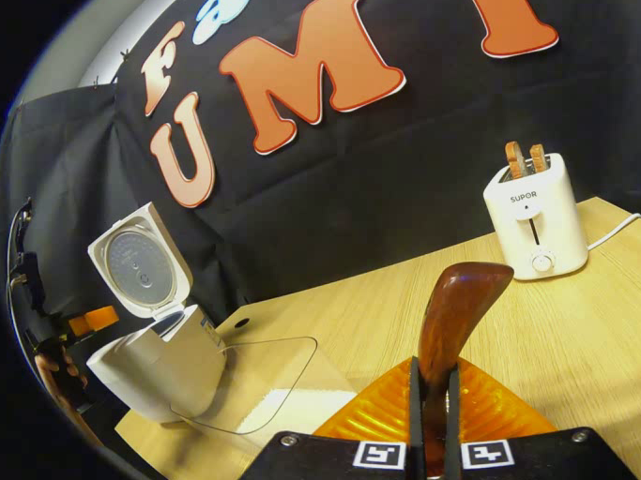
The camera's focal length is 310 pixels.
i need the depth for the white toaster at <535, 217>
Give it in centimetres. I'd say 30 cm.
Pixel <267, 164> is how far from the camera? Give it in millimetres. It's about 675 mm away.
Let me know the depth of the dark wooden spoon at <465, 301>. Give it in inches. The camera is 4 in from the dark wooden spoon at <465, 301>.
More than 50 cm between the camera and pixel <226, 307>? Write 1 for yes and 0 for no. 1
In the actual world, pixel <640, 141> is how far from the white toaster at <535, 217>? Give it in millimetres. It's about 351 mm.
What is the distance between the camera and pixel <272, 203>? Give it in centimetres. Around 73 cm.
